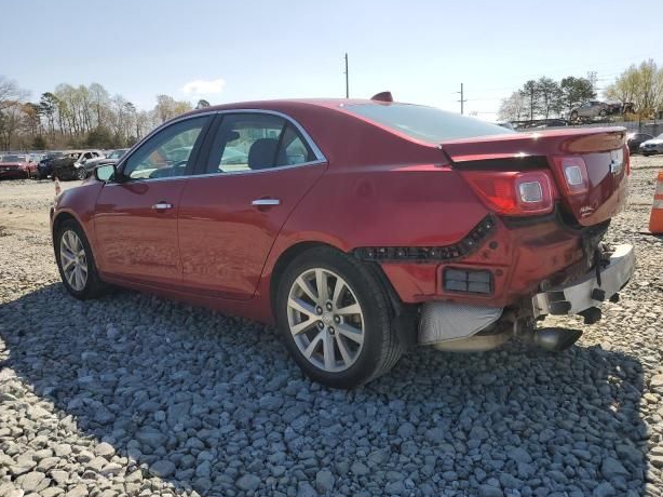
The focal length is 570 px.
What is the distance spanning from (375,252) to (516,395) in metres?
1.12

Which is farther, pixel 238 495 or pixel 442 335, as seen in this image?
pixel 442 335

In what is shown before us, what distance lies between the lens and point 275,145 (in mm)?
3426

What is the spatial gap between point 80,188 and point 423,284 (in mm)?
3506

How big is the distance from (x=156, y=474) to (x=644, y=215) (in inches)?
353

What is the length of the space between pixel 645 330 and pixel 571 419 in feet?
4.98

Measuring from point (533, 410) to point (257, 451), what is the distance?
4.65ft

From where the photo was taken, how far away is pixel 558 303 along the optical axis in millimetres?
2725

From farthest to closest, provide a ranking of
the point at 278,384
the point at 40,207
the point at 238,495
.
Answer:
the point at 40,207 > the point at 278,384 > the point at 238,495

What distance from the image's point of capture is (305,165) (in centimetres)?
320

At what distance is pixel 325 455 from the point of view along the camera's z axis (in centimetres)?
262

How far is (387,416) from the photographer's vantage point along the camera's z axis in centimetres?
292

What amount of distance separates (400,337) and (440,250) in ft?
1.73

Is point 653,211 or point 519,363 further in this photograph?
point 653,211

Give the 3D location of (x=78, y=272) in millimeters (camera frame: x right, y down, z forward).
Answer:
(-2238, 214, 5039)

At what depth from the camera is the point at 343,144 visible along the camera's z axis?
10.1 ft

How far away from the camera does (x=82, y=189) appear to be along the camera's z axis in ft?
16.1

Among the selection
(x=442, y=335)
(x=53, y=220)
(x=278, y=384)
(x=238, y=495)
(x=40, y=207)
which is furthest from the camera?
(x=40, y=207)

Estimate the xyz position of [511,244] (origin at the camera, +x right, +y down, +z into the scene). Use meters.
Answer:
(0.79, -0.02, 2.52)

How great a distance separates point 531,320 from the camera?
286cm

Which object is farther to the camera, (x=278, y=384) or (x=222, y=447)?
(x=278, y=384)

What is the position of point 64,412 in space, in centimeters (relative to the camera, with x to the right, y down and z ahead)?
(-143, 87, 304)

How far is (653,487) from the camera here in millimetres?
2299
